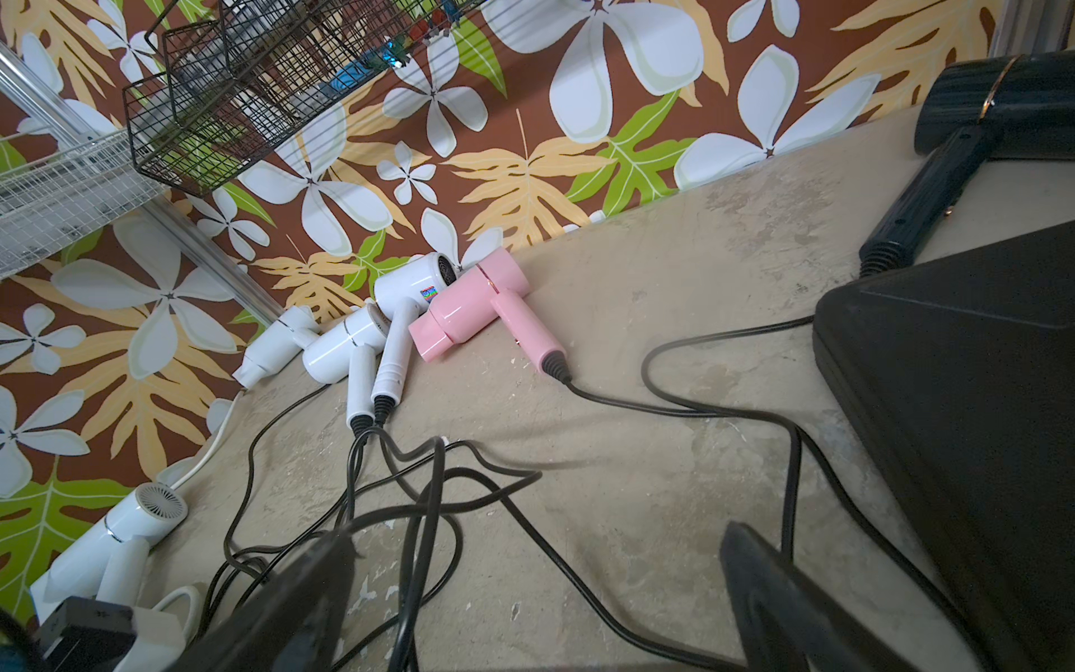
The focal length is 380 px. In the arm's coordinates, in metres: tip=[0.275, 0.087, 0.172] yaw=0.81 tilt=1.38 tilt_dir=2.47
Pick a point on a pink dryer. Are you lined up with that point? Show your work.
Pink dryer: at (464, 309)
Going straight down, the gripper lands: below the image
Gap right in the image ≈ -0.150 m
Gap up in the image ≈ 0.330 m
Image right, in the arm's axes = (cos(yaw), sin(yaw)) = (cos(0.81), sin(0.81)) = (0.689, 0.724)
Image up, in the arm's axes = (-sin(yaw), cos(yaw)) = (-0.724, 0.689)
Move = gap right * image right + gap up * image up = -0.150 * (0.689, 0.724) + 0.330 * (-0.724, 0.689) = (-0.342, 0.119) m
Target = tip + move = (0.275, 0.087) + (-0.342, 0.119) = (-0.067, 0.206) m
Distance to move = sqrt((-0.342)^2 + 0.119^2) = 0.362 m
Lined up (within 0.02 m)? 0.362 >= 0.02, so no
